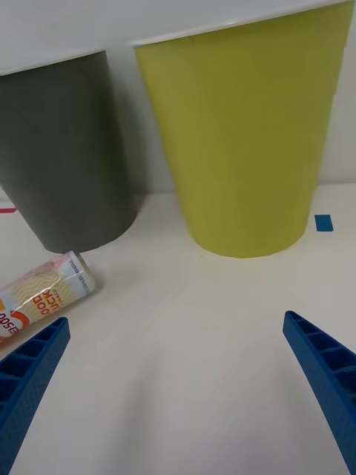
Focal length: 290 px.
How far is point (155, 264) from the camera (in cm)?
36.2
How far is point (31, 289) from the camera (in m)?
0.295
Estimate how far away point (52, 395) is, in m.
0.247
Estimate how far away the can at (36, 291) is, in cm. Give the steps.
Actual span ≈ 5.1 cm
Opposite edges: (26, 273), (49, 315)
Span in pixels = √((49 − 26)² + (315 − 273)²) = 48 px
Depth = focal length × actual span / span in pixels = 290 × 5.1 / 48 = 30.8 cm
